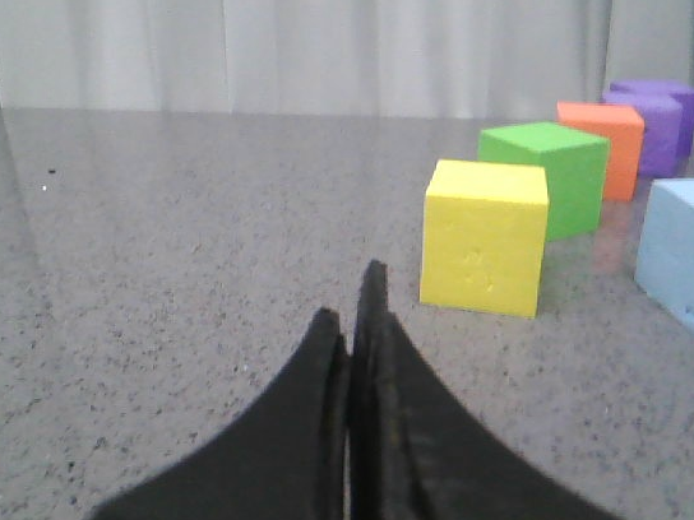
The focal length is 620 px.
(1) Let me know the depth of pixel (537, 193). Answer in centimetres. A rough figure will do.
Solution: about 31cm
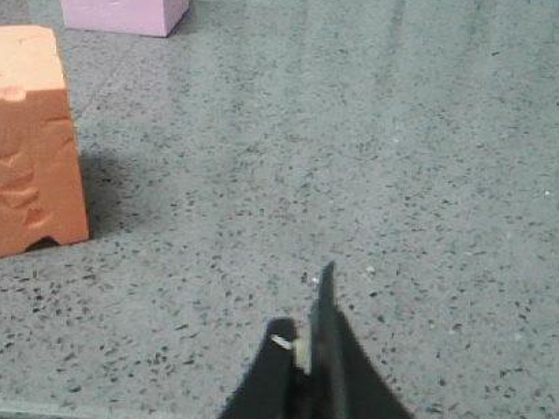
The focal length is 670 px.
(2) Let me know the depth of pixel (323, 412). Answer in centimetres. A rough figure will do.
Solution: about 9cm
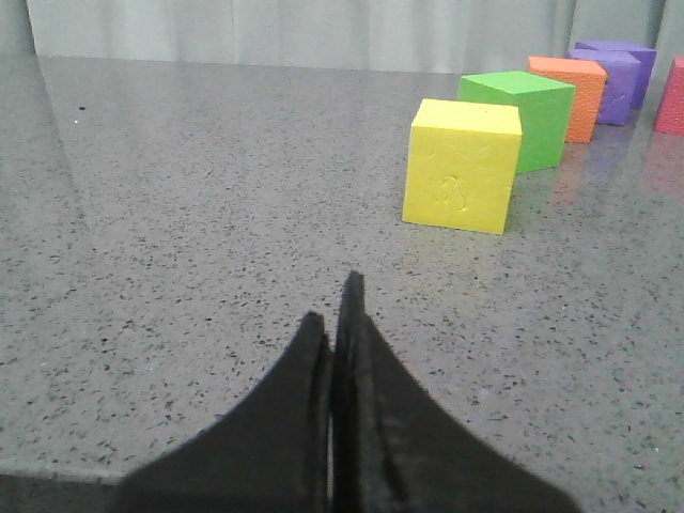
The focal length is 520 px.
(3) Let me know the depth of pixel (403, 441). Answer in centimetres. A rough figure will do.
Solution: about 7cm
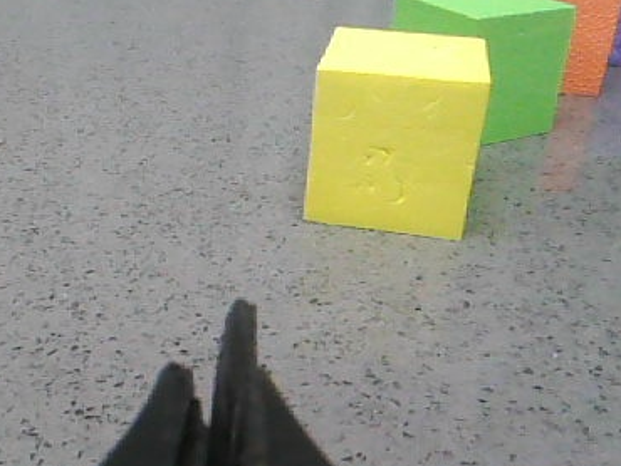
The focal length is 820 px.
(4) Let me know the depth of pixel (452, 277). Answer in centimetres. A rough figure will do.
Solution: about 29cm
